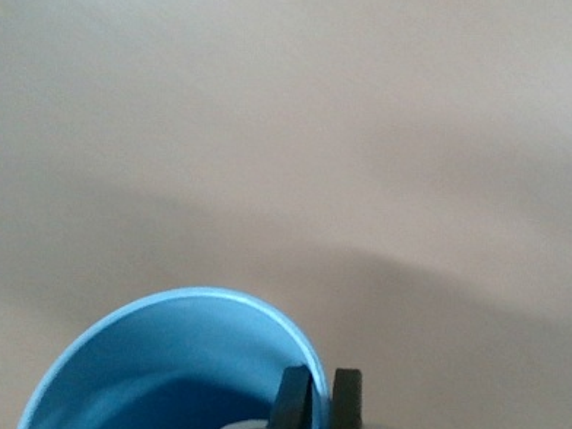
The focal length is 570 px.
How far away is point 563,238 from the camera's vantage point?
23.7 centimetres

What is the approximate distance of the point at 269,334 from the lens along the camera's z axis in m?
0.164

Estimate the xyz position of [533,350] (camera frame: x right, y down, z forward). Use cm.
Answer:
(11.5, 6.4, 25.1)

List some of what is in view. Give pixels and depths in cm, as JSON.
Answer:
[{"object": "cup", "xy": [164, 402], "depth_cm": 19.0}]

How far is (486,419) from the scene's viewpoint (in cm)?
26.2

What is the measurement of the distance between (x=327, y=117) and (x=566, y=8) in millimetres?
108

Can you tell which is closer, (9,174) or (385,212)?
(385,212)

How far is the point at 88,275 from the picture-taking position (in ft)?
0.916

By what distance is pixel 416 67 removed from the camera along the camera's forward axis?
0.232 metres

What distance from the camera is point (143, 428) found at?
0.188 metres

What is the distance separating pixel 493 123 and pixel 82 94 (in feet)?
0.588

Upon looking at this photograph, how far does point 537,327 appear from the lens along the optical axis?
9.76 inches

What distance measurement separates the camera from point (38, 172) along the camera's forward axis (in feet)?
0.890

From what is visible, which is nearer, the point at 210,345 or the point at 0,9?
the point at 210,345

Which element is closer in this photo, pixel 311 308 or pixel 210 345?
pixel 210 345

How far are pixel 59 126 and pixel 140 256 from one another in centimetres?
6.8

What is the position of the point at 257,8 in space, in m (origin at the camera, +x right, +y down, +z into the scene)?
(-0.011, -0.086, 0.238)

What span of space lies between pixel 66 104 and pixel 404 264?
0.545 feet
